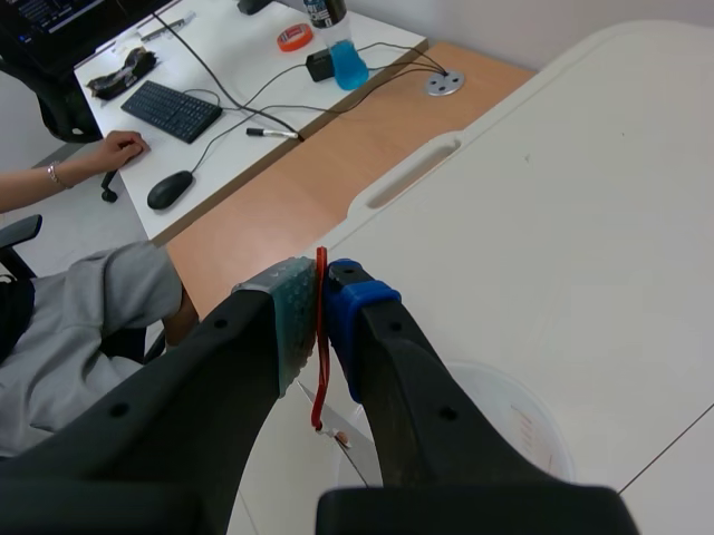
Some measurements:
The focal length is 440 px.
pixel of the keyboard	[177, 108]
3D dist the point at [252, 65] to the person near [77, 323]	0.76 meters
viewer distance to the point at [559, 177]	0.34 meters
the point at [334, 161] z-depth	0.80 meters
